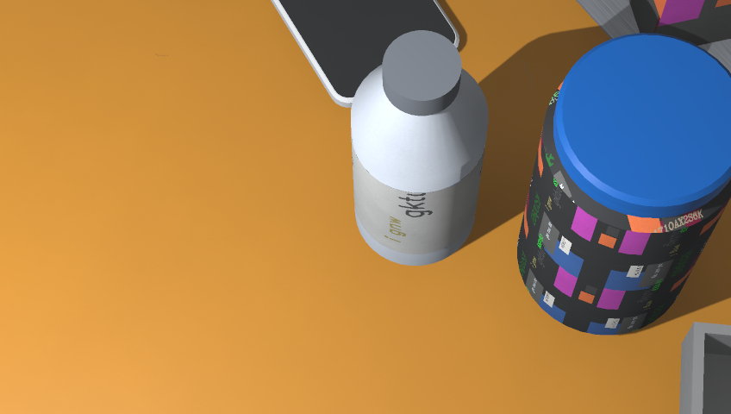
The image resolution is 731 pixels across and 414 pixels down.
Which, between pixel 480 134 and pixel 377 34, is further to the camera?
pixel 377 34

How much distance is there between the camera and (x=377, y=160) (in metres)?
0.613

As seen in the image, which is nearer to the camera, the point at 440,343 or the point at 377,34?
the point at 440,343

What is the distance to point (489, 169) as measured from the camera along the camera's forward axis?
72.2 centimetres

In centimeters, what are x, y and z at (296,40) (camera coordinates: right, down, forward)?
(-3.3, -8.0, 74.4)

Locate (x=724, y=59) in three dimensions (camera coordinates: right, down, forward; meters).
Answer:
(0.172, -0.071, 0.741)

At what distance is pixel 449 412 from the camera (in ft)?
2.223

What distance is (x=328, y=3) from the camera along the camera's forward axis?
74.7cm

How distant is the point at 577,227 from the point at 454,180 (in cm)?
6.0

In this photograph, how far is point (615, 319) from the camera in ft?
2.177

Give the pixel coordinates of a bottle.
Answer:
[417,150]

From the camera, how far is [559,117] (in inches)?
22.32

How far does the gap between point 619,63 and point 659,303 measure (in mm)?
130

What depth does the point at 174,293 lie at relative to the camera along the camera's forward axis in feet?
2.297

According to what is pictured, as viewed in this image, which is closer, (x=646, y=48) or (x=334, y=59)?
(x=646, y=48)

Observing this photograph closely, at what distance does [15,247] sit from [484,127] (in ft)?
0.766

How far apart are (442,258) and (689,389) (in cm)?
12.5

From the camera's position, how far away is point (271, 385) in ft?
2.241
